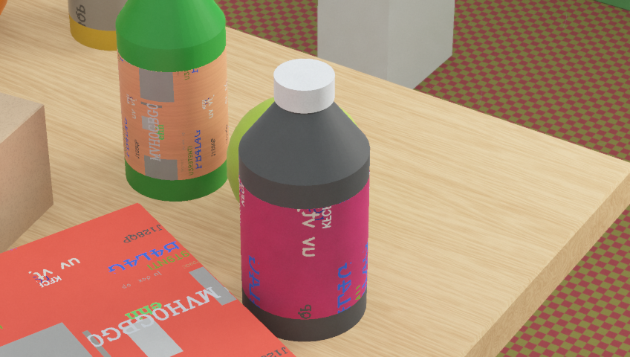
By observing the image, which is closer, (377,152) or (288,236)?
(288,236)

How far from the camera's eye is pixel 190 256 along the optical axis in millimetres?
979

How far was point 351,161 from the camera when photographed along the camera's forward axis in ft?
2.99

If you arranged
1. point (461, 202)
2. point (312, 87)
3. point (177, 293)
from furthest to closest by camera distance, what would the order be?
point (461, 202) → point (177, 293) → point (312, 87)

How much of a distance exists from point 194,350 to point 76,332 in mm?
61

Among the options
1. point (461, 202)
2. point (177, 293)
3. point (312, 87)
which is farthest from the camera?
point (461, 202)

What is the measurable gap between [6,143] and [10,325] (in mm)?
112

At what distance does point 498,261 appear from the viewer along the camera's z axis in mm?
1016

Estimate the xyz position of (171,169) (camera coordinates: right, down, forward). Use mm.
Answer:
(-81, -5, 1049)

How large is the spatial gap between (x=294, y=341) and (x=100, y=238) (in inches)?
4.78

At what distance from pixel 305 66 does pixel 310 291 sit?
0.12 m

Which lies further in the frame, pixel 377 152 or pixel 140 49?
pixel 377 152

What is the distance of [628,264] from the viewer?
245.9cm

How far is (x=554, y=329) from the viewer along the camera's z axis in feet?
7.70

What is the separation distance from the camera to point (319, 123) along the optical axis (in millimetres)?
905

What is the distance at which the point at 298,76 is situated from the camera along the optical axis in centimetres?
90.4

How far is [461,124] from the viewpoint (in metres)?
1.13

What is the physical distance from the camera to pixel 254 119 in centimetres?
101.0

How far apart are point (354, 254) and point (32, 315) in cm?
16.7

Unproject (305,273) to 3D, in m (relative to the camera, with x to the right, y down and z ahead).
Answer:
(-0.005, 0.048, 0.933)

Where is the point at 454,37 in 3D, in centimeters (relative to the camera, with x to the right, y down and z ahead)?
(22.2, -22.4, 294.7)

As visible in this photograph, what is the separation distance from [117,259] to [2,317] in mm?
73
